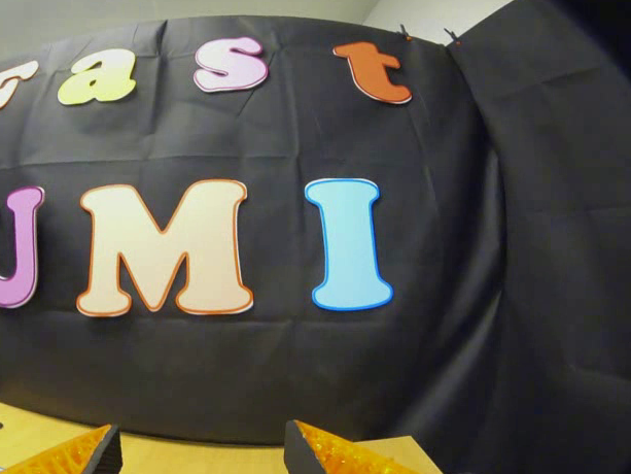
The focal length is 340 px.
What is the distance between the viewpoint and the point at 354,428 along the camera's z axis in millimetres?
664

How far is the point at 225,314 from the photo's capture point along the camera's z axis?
2.099 feet

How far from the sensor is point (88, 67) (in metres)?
0.70

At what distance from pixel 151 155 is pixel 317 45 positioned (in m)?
0.63

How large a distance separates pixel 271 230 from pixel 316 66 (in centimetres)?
56.7

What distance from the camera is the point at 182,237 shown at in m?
0.65

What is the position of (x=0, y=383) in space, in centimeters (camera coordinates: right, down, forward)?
(-76.4, 40.9, 46.2)

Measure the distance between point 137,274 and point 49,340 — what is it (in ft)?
0.93

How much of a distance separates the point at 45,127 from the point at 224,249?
63.7 cm

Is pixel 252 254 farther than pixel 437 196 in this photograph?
No

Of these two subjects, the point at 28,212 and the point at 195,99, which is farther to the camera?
the point at 195,99

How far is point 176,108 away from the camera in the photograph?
737mm

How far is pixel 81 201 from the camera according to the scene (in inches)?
23.96

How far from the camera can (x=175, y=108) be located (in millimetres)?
737

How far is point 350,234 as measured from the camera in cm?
73.5

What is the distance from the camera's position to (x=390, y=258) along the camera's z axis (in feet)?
2.42

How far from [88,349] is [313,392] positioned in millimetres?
513

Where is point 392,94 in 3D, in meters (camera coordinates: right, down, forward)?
(0.254, -0.458, 0.857)

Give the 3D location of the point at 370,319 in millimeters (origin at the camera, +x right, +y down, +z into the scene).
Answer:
(127, 196, 700)

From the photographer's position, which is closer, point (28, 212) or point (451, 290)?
point (28, 212)
